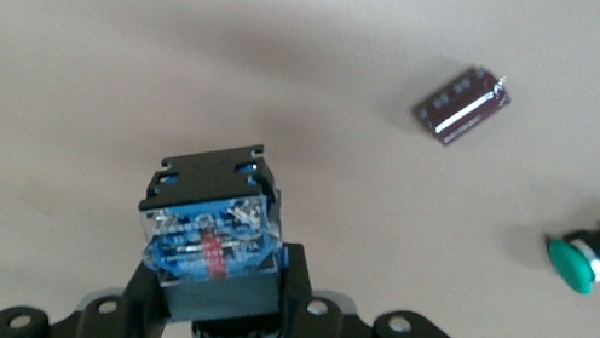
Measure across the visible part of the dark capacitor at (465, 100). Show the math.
Physical size ≈ 5.6 cm
Edge pixels: (425, 128), (500, 77)
Size in the image = sqrt((500 - 425)^2 + (128 - 77)^2) = 91 px
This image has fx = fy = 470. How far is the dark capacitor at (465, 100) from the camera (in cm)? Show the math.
Depth = focal length * physical size / size in the image = 470 * 5.6 / 91 = 28.9 cm
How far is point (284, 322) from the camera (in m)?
0.123
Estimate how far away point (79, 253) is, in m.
0.371
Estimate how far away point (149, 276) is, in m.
0.134
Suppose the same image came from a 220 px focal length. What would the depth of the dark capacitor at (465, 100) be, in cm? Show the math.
Depth = focal length * physical size / size in the image = 220 * 5.6 / 91 = 13.5 cm
